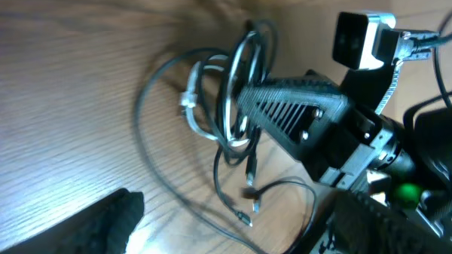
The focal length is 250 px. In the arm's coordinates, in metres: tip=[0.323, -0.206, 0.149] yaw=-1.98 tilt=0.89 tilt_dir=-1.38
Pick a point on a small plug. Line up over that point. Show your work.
Small plug: pixel (243, 216)
Where the gripper would land: (108, 157)
Offset right in the image ≈ 0.167 m
Offset up in the image ≈ -0.096 m
Image right, in the arm's axes = (cos(yaw), sin(yaw)) = (cos(-1.98), sin(-1.98)) = (-0.398, -0.917)
Image up, in the arm's axes = (-sin(yaw), cos(yaw)) = (0.917, -0.398)
Move = offset right × image right + offset up × image up = 0.167 × (-0.398, -0.917) + (-0.096) × (0.917, -0.398) = (-0.154, -0.115) m
Target = tip + move = (0.323, -0.206) + (-0.154, -0.115) = (0.169, -0.321) m
Distance to move = √((-0.154)² + (-0.115)²) = 0.192 m
Lined up already (within 0.02 m)? 0.192 ≥ 0.02, so no
